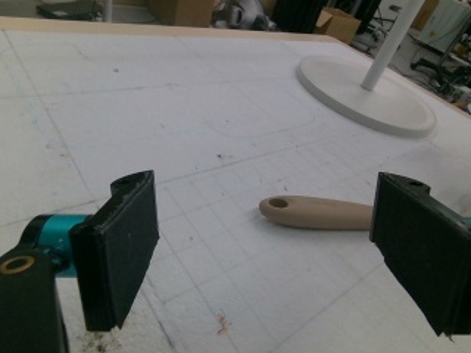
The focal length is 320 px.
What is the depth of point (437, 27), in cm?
368.2
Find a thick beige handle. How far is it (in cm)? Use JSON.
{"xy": [295, 211], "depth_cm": 21.7}
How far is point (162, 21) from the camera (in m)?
2.360
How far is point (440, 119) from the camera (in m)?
0.487
